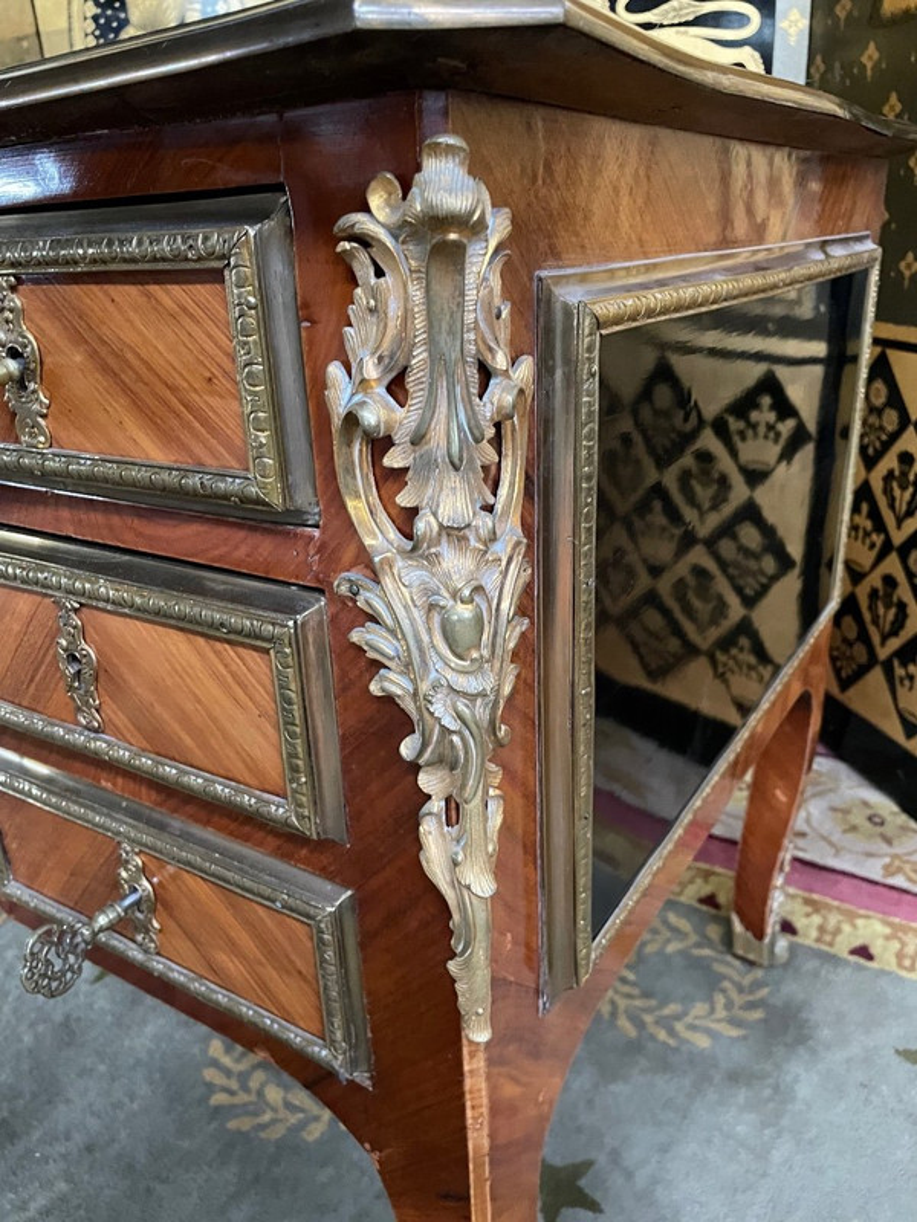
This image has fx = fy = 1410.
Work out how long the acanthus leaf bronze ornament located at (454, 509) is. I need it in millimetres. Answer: about 337 mm
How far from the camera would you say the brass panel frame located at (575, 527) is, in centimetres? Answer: about 57.1 cm
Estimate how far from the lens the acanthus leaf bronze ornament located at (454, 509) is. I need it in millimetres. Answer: about 525 mm
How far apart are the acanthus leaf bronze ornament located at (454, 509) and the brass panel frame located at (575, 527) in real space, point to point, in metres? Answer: about 0.067 m
